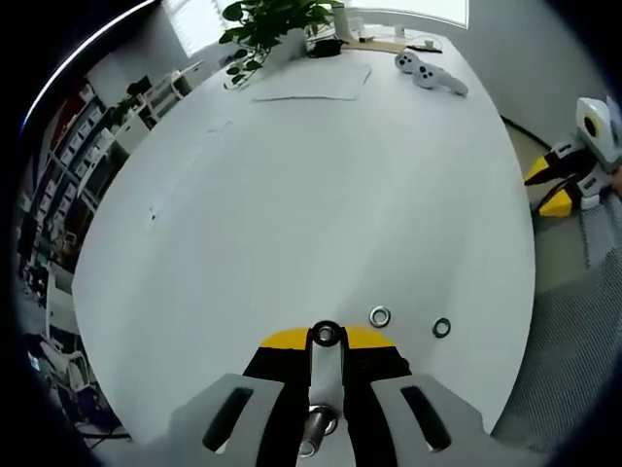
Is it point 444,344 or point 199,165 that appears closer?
point 444,344

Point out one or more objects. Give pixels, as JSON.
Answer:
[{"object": "small dark washer", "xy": [317, 333]}]

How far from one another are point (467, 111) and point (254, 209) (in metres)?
0.44

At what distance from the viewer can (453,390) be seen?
0.12 metres

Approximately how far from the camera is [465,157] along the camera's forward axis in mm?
230

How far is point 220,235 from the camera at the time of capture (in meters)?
0.24

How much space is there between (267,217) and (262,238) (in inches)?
1.09

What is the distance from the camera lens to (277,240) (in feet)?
0.73

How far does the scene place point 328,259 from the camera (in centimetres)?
20.4

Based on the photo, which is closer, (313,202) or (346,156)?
(313,202)

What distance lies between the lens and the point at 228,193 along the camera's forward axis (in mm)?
268

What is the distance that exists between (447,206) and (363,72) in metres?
0.42

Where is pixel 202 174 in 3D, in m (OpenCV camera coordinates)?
(-0.208, -0.108, 0.302)

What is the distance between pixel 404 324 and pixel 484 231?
0.14 meters

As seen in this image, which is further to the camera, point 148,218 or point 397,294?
point 148,218

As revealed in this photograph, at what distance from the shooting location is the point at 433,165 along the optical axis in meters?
0.23

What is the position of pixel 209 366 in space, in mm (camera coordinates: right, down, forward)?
(-127, 146, 172)

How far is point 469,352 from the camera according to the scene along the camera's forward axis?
0.14 metres
